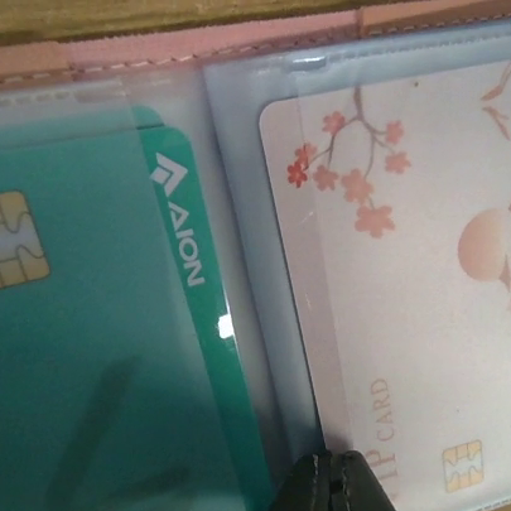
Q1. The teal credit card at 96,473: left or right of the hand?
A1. left

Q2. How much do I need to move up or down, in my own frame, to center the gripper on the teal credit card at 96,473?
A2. up 1.7 cm

